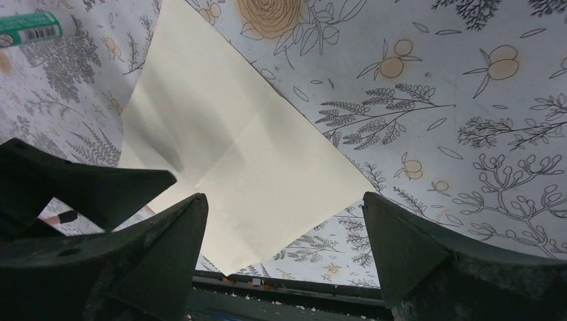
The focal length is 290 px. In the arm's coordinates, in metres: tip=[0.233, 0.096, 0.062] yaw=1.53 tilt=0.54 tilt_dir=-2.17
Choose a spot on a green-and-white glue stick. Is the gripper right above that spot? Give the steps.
Green-and-white glue stick: at (50, 25)
Spot straight below the gripper: (325, 146)
Gap right in the image ~ -0.226 m
Gap up in the image ~ 0.064 m
Image right, in the arm's axes = (cos(yaw), sin(yaw)) = (cos(1.53), sin(1.53)) = (0.041, 0.999)
Image up, in the arm's axes = (-sin(yaw), cos(yaw)) = (-0.999, 0.041)
Move = gap right * image right + gap up * image up = -0.226 * (0.041, 0.999) + 0.064 * (-0.999, 0.041) = (-0.073, -0.223) m
Goal = tip + move = (0.233, 0.096) + (-0.073, -0.223) = (0.160, -0.127) m
Distance to move = sqrt((-0.073)**2 + (-0.223)**2) = 0.235 m
Lined up (within 0.02 m)? 0.235 >= 0.02, so no
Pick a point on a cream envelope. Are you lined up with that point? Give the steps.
Cream envelope: at (213, 128)
Spot straight below the gripper: (325, 146)
Gap right in the image ~ -0.095 m
Gap up in the image ~ -0.008 m (measured in the arm's xy plane; from this camera angle, the point appears above the landing spot)
Image right, in the arm's axes = (cos(yaw), sin(yaw)) = (cos(1.53), sin(1.53)) = (0.041, 0.999)
Image up, in the arm's axes = (-sin(yaw), cos(yaw)) = (-0.999, 0.041)
Move = gap right * image right + gap up * image up = -0.095 * (0.041, 0.999) + (-0.008) * (-0.999, 0.041) = (0.004, -0.095) m
Goal = tip + move = (0.233, 0.096) + (0.004, -0.095) = (0.237, 0.001) m
Distance to move = sqrt(0.004**2 + (-0.095)**2) = 0.095 m
Lined up (within 0.02 m)? 0.095 >= 0.02, so no
